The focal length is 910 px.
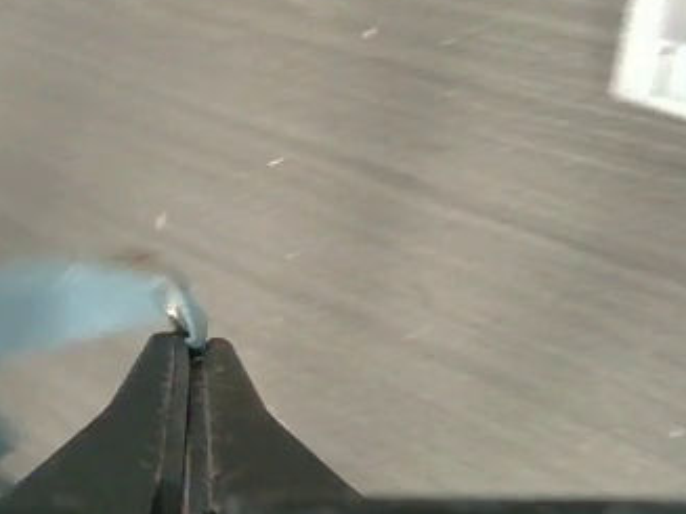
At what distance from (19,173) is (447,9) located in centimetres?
24.8

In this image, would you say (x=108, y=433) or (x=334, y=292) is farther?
(x=334, y=292)

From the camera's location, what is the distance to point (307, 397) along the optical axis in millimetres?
421

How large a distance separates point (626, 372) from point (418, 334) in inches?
3.29

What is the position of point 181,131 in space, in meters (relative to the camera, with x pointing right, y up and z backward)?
(-0.083, 0.064, -0.453)

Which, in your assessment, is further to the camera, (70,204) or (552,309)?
(70,204)

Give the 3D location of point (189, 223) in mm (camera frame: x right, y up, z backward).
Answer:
(-77, 17, -448)

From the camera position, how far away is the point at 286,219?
1.410 feet

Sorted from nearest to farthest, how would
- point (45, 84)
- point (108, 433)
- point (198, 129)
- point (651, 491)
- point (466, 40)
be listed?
point (108, 433), point (651, 491), point (466, 40), point (198, 129), point (45, 84)

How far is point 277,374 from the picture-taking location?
0.427 meters

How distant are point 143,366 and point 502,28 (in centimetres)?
31.0

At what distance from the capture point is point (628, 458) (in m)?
0.371

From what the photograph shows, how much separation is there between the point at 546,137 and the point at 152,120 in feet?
0.641

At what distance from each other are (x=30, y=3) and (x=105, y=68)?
69 millimetres

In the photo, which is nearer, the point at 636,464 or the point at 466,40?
the point at 636,464

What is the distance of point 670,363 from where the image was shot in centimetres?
36.8

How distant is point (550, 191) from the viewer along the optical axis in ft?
1.270

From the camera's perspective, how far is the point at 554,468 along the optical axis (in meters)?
0.381

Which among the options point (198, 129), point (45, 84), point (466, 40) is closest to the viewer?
point (466, 40)

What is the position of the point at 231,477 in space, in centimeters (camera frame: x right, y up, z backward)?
(-1.1, -2.1, -8.6)

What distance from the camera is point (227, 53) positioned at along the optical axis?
44.6cm

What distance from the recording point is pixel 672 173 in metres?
0.371

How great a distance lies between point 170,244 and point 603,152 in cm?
20.5
